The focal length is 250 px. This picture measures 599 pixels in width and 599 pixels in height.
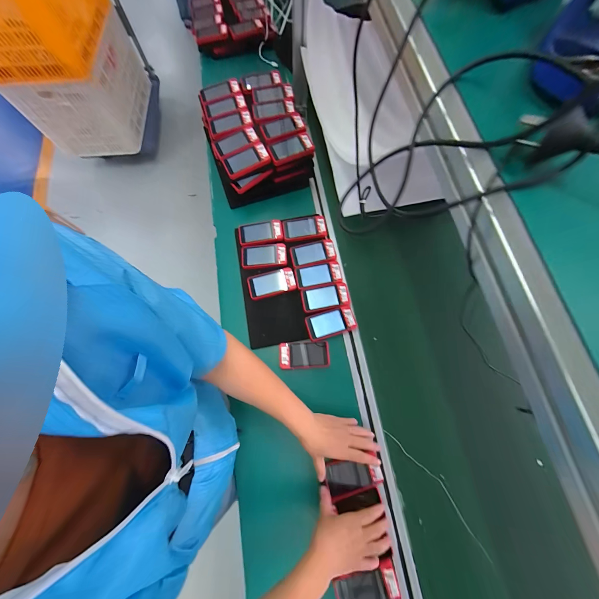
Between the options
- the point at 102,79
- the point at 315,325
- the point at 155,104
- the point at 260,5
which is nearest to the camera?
the point at 315,325

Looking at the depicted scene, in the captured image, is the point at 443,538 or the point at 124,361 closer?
the point at 124,361

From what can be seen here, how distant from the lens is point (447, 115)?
26.4 cm

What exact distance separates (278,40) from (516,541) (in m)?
1.85

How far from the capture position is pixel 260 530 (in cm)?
61.0

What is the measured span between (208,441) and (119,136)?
1.76 m

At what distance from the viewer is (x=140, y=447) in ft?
0.82

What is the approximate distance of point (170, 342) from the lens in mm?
276

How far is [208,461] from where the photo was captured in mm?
367

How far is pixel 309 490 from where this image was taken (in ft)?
2.09

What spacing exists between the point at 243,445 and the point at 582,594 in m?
0.92

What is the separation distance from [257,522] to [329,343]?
469 mm

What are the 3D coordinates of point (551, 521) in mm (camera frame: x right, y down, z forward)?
(716, 629, 721)

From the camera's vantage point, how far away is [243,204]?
0.76m

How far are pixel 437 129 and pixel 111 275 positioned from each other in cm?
36.4

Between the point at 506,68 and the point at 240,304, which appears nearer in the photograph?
the point at 506,68

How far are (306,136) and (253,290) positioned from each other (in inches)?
17.69

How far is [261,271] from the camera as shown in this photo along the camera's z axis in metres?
0.68

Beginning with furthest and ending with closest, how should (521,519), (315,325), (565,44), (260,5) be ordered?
(260,5) → (521,519) → (315,325) → (565,44)

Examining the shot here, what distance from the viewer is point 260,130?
699 millimetres

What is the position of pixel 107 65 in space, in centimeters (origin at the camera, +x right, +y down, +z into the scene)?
(-95.2, -116.4, 126.2)

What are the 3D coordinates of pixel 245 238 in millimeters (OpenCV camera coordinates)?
(-153, -172, 716)

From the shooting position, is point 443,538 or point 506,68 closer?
point 506,68
